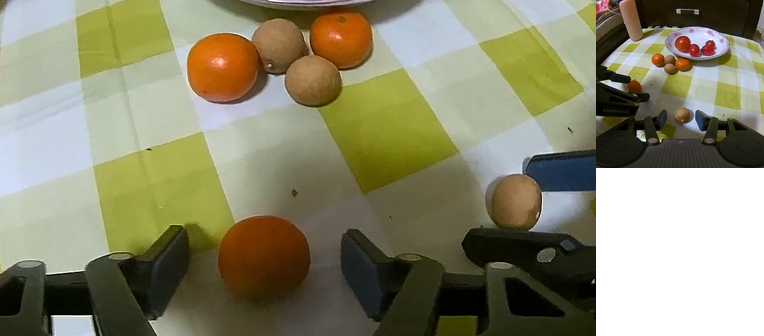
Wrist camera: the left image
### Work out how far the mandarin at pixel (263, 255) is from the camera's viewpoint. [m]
roughly 0.13 meters

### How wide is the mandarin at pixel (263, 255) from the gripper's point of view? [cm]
roughly 3 centimeters

